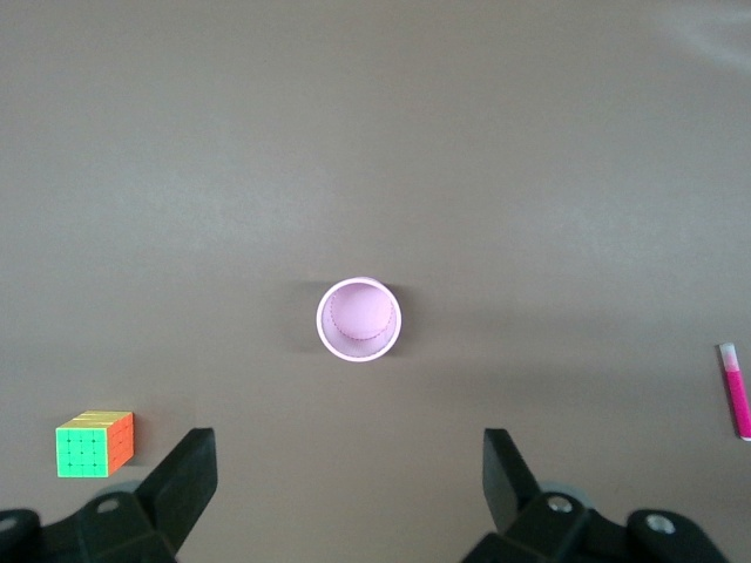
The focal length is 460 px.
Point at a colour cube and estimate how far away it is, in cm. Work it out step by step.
Location: (95, 442)
Endpoints: (95, 411), (95, 476)
Apparent size = 476 - 411 = 65 px
Actual size ≈ 8.1 cm
Depth = focal length · actual size / apparent size = 460 · 8.1 / 65 = 57.3 cm
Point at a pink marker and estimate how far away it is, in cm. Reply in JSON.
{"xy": [733, 374], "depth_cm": 58.8}
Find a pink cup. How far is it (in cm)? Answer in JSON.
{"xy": [358, 317], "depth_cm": 57.8}
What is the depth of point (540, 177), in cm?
57.3
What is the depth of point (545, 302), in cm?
58.5
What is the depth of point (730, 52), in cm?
56.2
